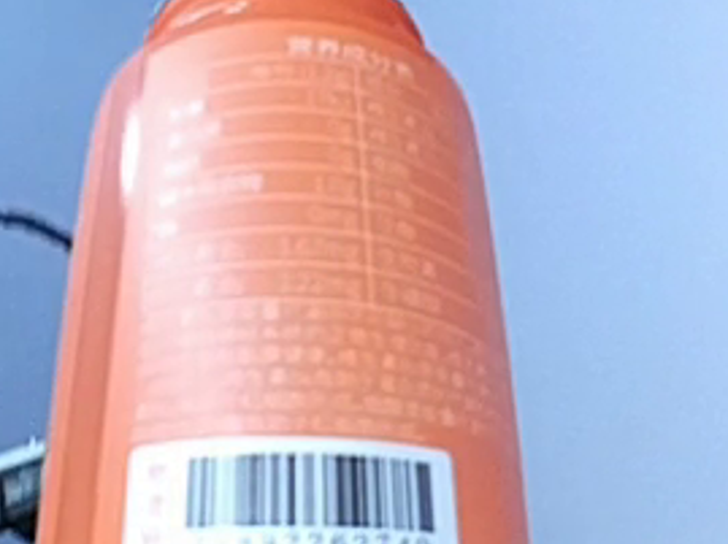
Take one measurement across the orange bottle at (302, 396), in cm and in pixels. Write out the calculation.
Physical span ≈ 4.3 cm
Opposite edges: (58, 396), (510, 396)
Span in pixels = 510 - 58 = 452 px
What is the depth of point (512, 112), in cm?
87.2
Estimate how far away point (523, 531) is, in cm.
8.0
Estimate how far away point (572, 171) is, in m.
0.807
